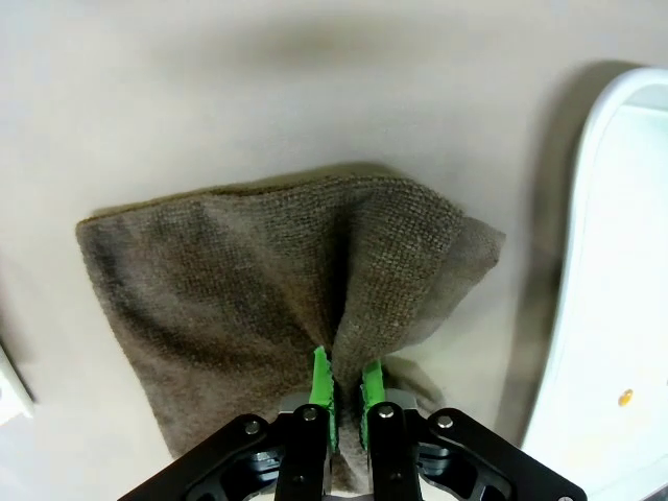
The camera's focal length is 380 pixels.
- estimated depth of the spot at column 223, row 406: 15.5 centimetres
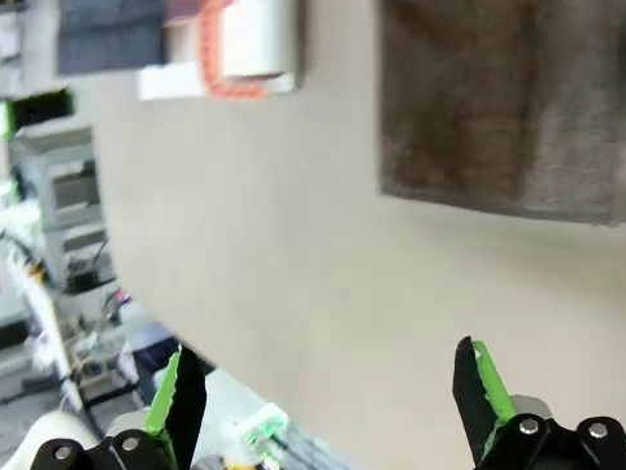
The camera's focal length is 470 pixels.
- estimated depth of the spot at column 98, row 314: 218.9 centimetres
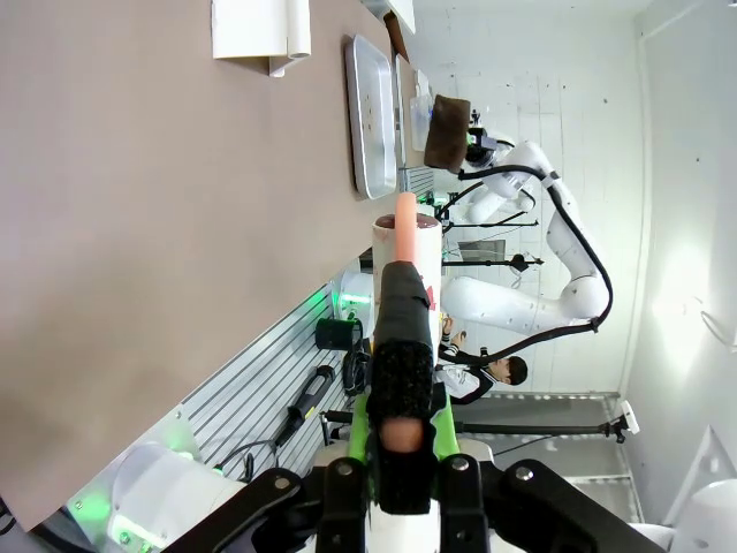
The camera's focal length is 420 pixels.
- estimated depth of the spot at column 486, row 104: 353.0 centimetres
